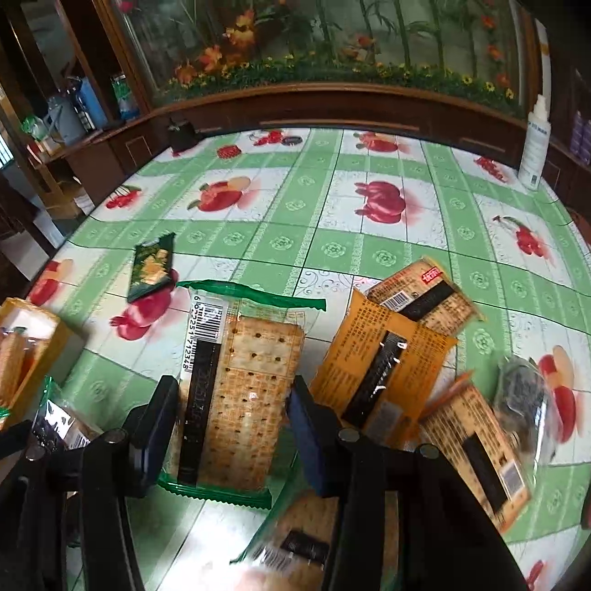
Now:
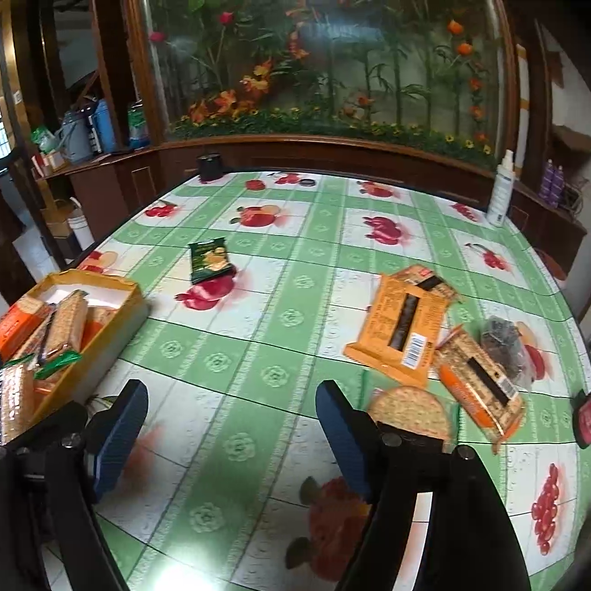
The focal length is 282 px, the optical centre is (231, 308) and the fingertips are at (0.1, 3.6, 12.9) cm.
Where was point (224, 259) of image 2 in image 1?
[162, 268]
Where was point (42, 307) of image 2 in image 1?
out of view
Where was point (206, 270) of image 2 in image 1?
[142, 285]
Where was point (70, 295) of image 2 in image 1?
[11, 333]
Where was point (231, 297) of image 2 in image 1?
[163, 322]
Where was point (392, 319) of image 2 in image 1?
[355, 375]
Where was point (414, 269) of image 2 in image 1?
[414, 270]
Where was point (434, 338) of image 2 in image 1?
[417, 408]
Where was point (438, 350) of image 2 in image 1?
[422, 424]
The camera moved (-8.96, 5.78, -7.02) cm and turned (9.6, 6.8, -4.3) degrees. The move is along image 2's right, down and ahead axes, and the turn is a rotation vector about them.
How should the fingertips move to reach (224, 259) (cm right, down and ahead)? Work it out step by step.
Same point in image 1: (162, 268)
Lens distortion: small
Corrected for the turn = (162, 268) rotated by (-9.6, -6.8, 4.3) degrees = (128, 308)
Shift in x = 128 - 224 = -96 px
Pixels from centre = 128 - 231 = -103 px
Depth = (focal length * move right - pixels from centre * move ahead) / shift = (282 * (-8.96) - (-103) * (-7.02)) / (-96) = (-2526.72 - 723.06) / (-96) = -3249.78 / (-96) = 33.9 cm
Right of the camera = (x - centre x) * depth / focal length = (224 - 231) * 33.9 / 282 = -0.8 cm
Down from the camera = (y - centre y) * depth / focal length = (259 - 308) * 33.9 / 282 = -5.9 cm
From the fingertips = (right, down, depth) - fingertips = (-0.8, -5.9, 33.9) - (0.1, 3.6, 12.9) = (-0.9, -9.5, 21.0) cm
Would closing now pinch that exact spot? no
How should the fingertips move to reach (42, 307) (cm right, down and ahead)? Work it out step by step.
Same point in image 1: out of view, so can't triangulate
Depth: about 27.0 cm
Right of the camera: about -21.7 cm
Down from the camera: about -0.1 cm
From the fingertips = (right, down, depth) - fingertips = (-21.7, -0.1, 27.0) - (0.1, 3.6, 12.9) = (-21.8, -3.7, 14.1) cm
Would closing now pinch that exact spot? no
